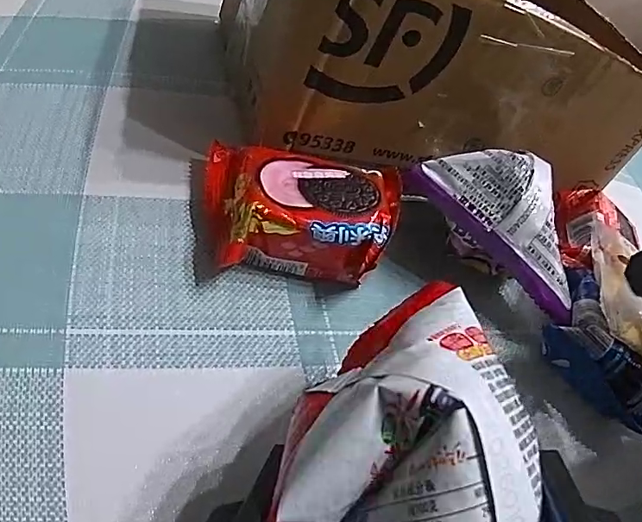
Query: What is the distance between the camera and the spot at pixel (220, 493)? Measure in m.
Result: In this image, the depth of the spot at pixel (220, 493) is roughly 0.168 metres.
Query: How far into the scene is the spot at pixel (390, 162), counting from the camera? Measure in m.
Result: Seen from the camera, the spot at pixel (390, 162) lies at a depth of 0.285 metres.
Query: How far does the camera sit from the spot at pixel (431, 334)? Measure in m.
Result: From where the picture was taken, the spot at pixel (431, 334) is about 0.112 metres away.
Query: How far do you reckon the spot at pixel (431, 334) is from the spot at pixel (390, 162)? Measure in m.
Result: The direct distance between the spot at pixel (431, 334) and the spot at pixel (390, 162) works out to 0.187 metres.
